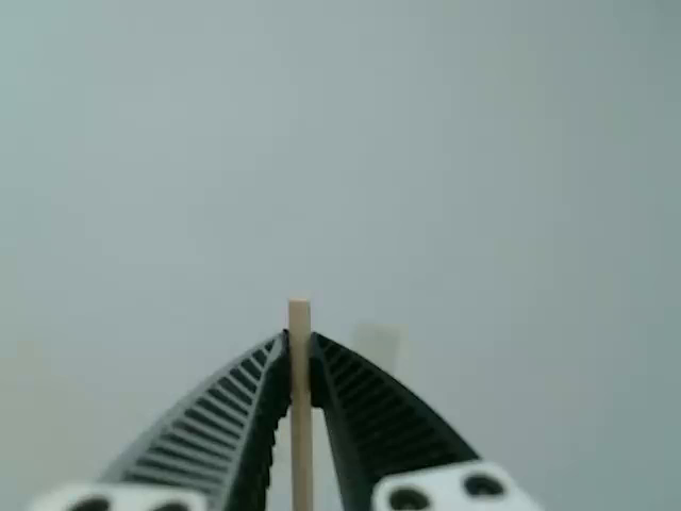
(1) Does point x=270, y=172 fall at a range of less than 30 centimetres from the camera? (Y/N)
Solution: N.
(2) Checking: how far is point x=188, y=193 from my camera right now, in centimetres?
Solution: 47.7 centimetres.
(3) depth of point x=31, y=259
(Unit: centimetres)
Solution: 43.5 centimetres.
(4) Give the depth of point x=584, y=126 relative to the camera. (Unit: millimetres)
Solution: 561 millimetres.
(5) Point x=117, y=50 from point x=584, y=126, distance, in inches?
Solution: 20.2 inches.
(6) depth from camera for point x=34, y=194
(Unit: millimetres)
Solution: 441 millimetres.
